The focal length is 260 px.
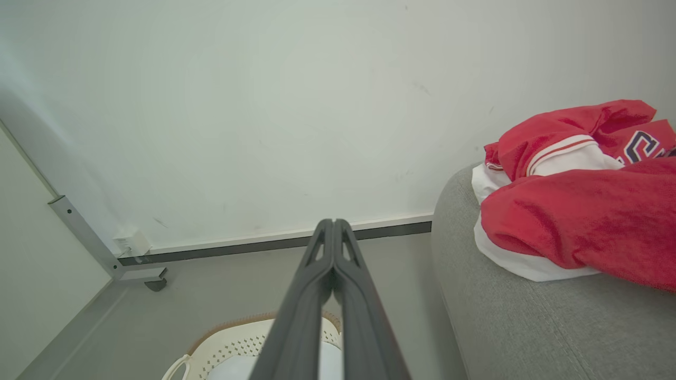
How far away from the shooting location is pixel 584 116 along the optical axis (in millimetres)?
282

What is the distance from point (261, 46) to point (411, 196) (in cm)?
54.2

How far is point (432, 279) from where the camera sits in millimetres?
665

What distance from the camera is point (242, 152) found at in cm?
72.6

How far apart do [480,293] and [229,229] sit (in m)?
0.796

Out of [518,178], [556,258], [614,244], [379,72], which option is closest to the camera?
[614,244]

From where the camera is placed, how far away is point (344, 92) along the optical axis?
0.618m

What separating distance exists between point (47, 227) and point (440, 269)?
1.012 metres

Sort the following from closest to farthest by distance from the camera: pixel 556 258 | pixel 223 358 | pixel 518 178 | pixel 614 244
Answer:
pixel 614 244 → pixel 556 258 → pixel 518 178 → pixel 223 358

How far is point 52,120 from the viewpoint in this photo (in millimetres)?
719

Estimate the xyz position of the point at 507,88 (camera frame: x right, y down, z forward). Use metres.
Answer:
(0.392, -0.281, 0.578)

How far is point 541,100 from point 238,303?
94.6 centimetres

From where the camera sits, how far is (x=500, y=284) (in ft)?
0.902

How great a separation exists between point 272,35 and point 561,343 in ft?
2.298

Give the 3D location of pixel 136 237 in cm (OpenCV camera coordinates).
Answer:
(-72.0, 9.5, 90.8)

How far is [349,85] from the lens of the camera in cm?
60.9

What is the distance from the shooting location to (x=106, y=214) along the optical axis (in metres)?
0.898

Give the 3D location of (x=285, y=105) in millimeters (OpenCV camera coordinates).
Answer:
(-129, -265, 647)

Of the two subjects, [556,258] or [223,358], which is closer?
[556,258]

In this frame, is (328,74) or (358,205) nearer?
(328,74)

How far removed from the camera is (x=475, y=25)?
20.46 inches

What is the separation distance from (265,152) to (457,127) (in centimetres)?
50.9

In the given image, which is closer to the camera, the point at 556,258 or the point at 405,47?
the point at 556,258
